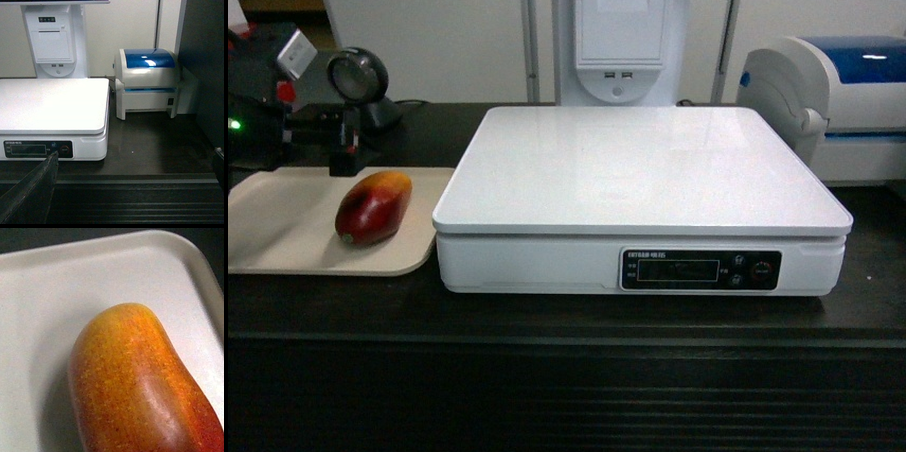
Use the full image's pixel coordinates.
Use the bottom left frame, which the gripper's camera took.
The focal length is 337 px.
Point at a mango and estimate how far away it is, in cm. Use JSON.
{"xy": [148, 416], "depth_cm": 12.4}
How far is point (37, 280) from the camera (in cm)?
21.8
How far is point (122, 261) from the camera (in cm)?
23.0
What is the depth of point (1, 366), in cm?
19.2
